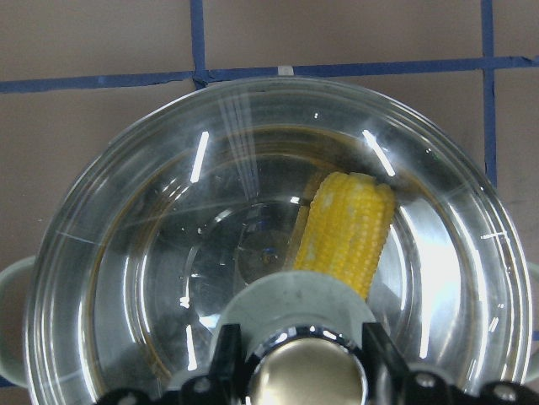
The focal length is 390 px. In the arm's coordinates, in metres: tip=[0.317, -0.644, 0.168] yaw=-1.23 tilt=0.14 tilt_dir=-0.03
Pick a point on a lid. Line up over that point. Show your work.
Lid: pixel (180, 215)
Where the gripper would land: (300, 343)
Error right in the image ≈ -0.067 m
Error up in the image ≈ 0.053 m
Image right, in the arm's axes = (cos(yaw), sin(yaw)) = (cos(-1.23), sin(-1.23)) = (0.334, -0.942)
Image up, in the arm's axes = (-sin(yaw), cos(yaw)) = (0.942, 0.334)
Move = error right × image right + error up × image up = -0.067 × (0.334, -0.942) + 0.053 × (0.942, 0.334) = (0.028, 0.081) m
Target = tip + move = (0.317, -0.644) + (0.028, 0.081) = (0.345, -0.563) m
Length of the move = √(0.028² + 0.081²) = 0.086 m
Lined up to begin with (within 0.02 m)? 0.086 ≥ 0.02, so no
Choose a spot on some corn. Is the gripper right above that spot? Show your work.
Corn: pixel (350, 214)
Where the gripper would land: (300, 343)
Error right in the image ≈ 0.040 m
Error up in the image ≈ 0.050 m
Image right, in the arm's axes = (cos(yaw), sin(yaw)) = (cos(-1.23), sin(-1.23)) = (0.334, -0.942)
Image up, in the arm's axes = (-sin(yaw), cos(yaw)) = (0.942, 0.334)
Move = error right × image right + error up × image up = 0.040 × (0.334, -0.942) + 0.050 × (0.942, 0.334) = (0.060, -0.021) m
Target = tip + move = (0.317, -0.644) + (0.060, -0.021) = (0.377, -0.665) m
Length of the move = √(0.060² + (-0.021)²) = 0.064 m
Lined up (within 0.02 m)? 0.064 ≥ 0.02, so no
